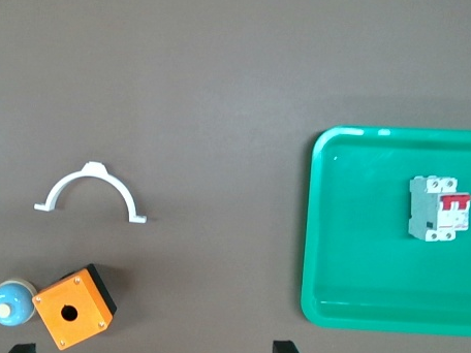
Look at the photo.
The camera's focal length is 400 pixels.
- In the camera image, is it false that the circuit breaker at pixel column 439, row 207 isn't on the white clip's left?
- no
- Would it be wrong to deny that the white clip is to the left of the circuit breaker, from the camera's perspective?
- yes
- Suppose I mirror this picture across its horizontal axis. Would the orange box at pixel column 76, row 308 then appear on the left or right?
- left
